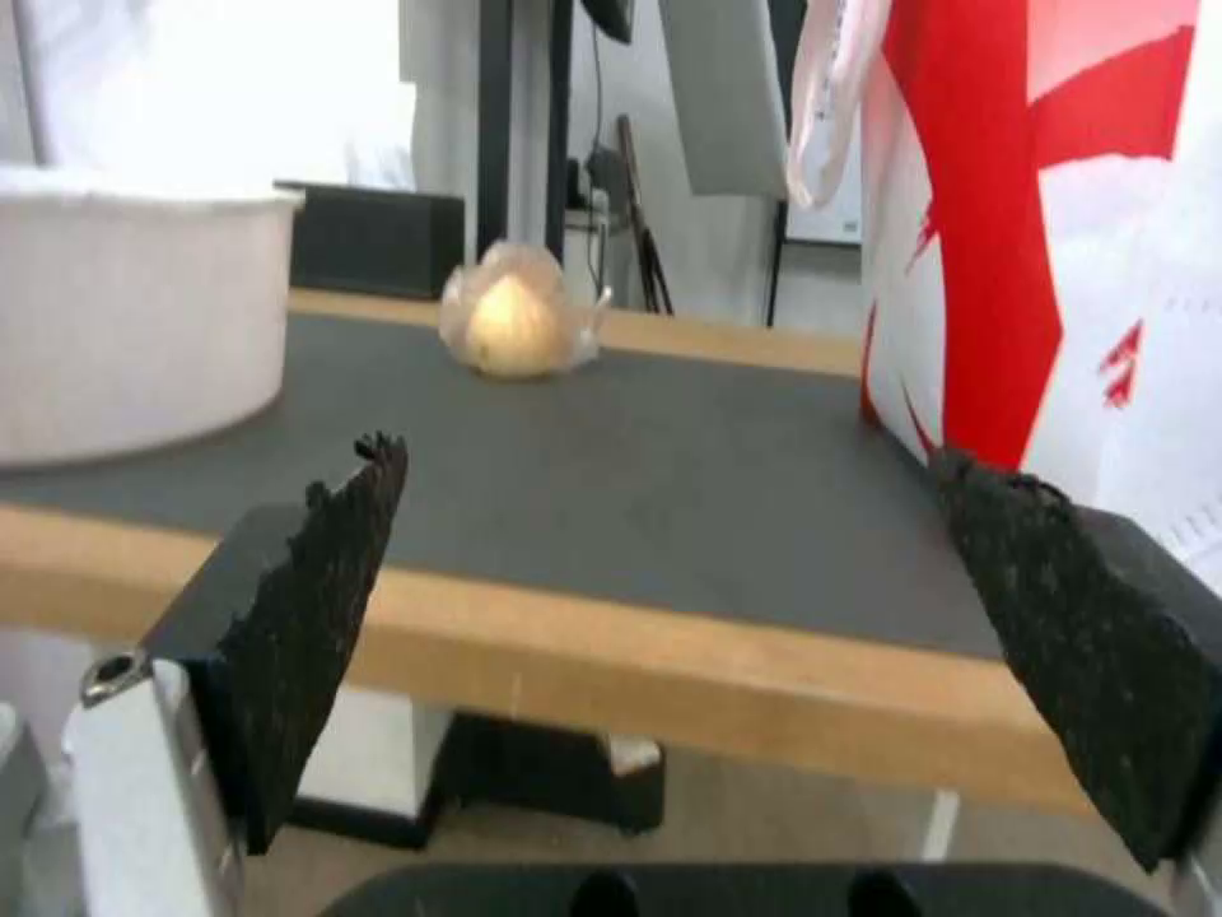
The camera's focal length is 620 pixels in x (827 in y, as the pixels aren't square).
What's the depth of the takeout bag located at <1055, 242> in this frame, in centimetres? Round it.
around 23 centimetres
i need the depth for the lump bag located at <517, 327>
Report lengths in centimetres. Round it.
around 47 centimetres
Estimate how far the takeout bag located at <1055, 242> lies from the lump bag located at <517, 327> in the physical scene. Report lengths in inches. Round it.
around 13 inches
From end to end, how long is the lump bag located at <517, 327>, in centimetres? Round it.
around 13 centimetres
